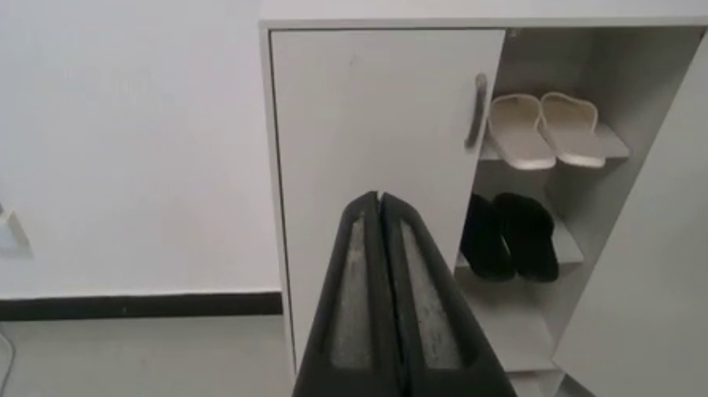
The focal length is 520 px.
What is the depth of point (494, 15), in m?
0.548
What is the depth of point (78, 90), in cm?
89.4
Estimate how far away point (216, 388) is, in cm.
113.0
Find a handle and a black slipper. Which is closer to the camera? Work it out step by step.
Handle: pixel (482, 76), depth ~ 59.1 cm
Black slipper: pixel (526, 220), depth ~ 94.2 cm
Comparison: 59.1 < 94.2
Closer: handle
